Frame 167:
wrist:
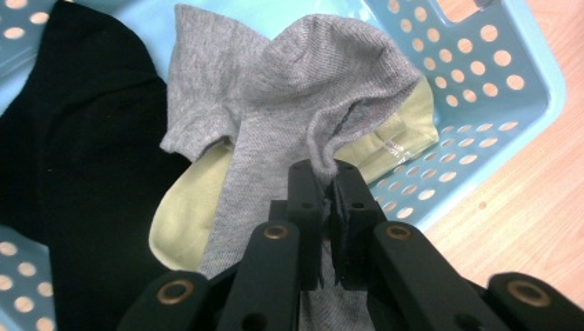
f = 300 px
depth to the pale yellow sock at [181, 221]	186 mm
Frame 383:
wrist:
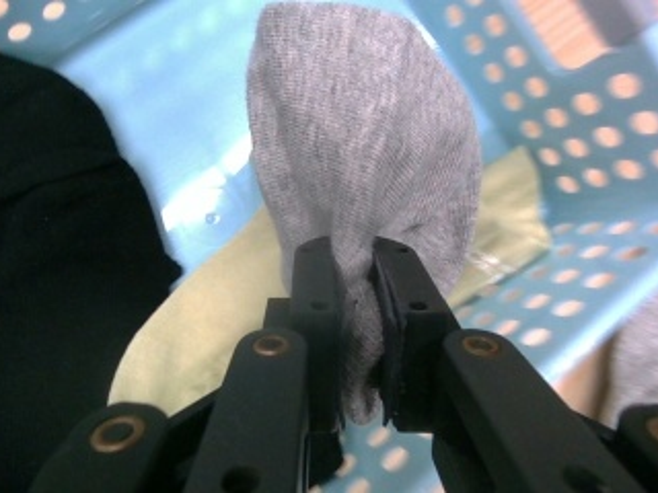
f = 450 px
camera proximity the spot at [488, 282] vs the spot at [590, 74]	the spot at [590, 74]
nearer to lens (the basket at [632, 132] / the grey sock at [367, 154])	the grey sock
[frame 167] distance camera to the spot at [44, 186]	168 mm
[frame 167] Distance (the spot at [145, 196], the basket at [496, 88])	217 mm
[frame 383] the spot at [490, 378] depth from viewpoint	64 mm
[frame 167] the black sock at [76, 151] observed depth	168 mm
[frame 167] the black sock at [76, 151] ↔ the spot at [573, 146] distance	371 mm
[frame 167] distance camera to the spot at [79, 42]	168 mm
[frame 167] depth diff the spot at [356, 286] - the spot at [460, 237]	-152 mm
